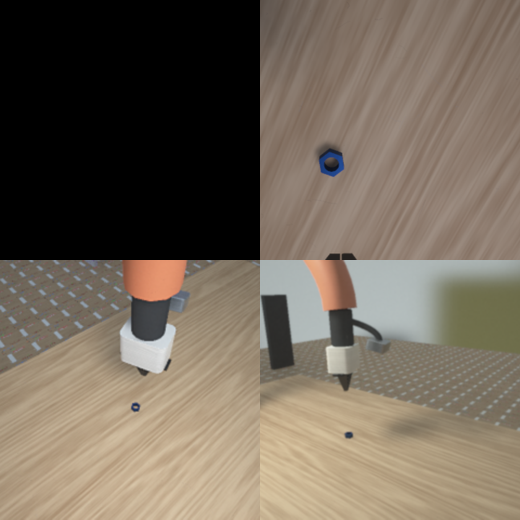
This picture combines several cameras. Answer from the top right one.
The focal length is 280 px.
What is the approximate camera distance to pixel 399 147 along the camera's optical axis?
0.796 ft

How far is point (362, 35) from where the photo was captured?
0.707 ft

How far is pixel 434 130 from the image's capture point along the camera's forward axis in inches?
9.61

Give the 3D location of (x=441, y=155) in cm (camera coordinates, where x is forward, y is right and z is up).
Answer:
(25.1, 4.4, -2.2)

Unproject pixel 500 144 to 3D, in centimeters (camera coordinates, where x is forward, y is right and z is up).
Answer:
(25.8, 9.5, -1.2)

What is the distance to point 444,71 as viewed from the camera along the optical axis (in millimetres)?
234

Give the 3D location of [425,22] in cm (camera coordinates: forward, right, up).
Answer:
(22.2, 2.7, 8.3)

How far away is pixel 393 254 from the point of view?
26.7 cm

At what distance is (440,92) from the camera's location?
0.237 meters

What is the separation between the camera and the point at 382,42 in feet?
0.720

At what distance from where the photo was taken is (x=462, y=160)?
0.255 metres

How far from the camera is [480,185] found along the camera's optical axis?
10.41 inches
